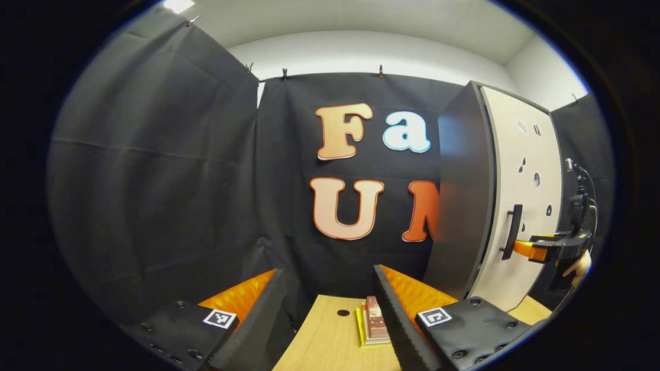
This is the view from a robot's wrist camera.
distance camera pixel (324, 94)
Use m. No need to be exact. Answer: 0.94m.
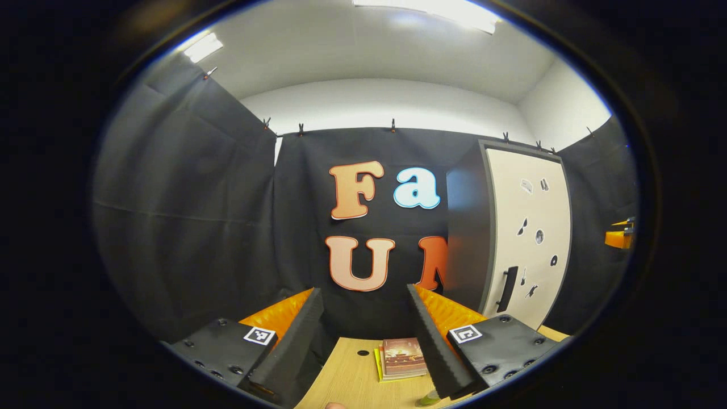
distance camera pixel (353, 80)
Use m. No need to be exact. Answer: 1.41m.
